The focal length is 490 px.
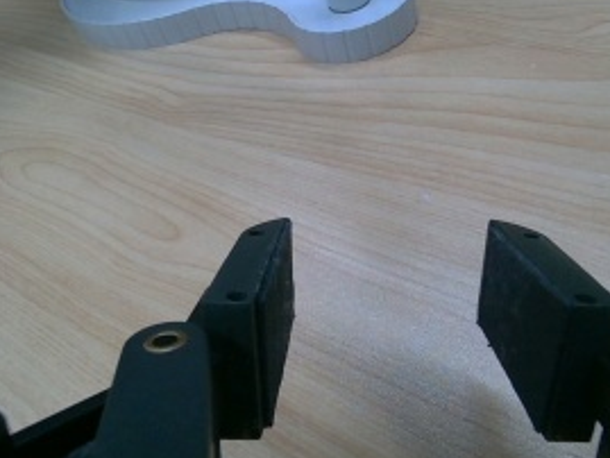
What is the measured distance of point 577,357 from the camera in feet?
0.220

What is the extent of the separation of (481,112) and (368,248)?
71mm

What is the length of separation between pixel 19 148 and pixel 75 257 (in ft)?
0.300

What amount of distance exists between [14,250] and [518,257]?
0.187 metres

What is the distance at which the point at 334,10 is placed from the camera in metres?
0.223

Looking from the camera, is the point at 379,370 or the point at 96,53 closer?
the point at 379,370

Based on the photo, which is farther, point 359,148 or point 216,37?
point 216,37

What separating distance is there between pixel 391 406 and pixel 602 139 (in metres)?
0.111

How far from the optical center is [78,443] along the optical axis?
0.068 metres

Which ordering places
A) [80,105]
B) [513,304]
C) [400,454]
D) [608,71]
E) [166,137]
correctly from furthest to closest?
1. [80,105]
2. [166,137]
3. [608,71]
4. [400,454]
5. [513,304]

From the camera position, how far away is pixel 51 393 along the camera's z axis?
0.491 feet

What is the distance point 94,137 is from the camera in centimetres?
23.4

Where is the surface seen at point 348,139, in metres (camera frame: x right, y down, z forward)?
(0.017, -0.034, 0.187)

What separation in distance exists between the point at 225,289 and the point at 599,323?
0.181 ft

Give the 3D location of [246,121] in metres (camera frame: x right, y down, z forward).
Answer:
(-0.024, -0.045, 0.211)

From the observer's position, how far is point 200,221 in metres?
0.180

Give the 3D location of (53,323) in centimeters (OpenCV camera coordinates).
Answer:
(-8.2, 3.1, 16.7)

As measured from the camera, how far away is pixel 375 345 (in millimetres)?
131

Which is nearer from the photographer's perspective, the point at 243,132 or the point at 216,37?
the point at 243,132

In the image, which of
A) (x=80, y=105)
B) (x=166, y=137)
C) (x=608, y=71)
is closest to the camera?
(x=608, y=71)

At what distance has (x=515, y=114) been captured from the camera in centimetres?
17.2

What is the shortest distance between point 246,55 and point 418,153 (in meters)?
0.115

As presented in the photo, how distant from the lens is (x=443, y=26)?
218 millimetres
